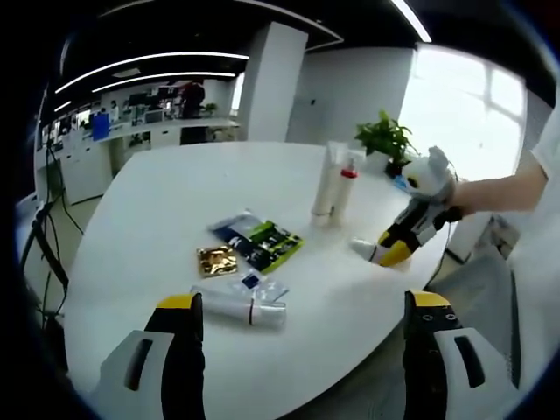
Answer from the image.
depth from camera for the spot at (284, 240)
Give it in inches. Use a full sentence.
The spot at (284, 240) has a depth from the camera of 13.7 in.
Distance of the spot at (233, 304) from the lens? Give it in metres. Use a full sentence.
In this image, the depth of the spot at (233, 304) is roughly 0.187 m.
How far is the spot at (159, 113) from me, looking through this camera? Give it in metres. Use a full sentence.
Relative to the camera, the spot at (159, 113) sits at a depth of 2.173 m.
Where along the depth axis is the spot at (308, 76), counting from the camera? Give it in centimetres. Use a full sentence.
The range from the camera to the spot at (308, 76) is 282.7 cm.
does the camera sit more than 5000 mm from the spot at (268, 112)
no
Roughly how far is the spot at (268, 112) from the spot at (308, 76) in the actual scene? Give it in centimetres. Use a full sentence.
The spot at (308, 76) lies at a distance from the spot at (268, 112) of about 130.0 cm.
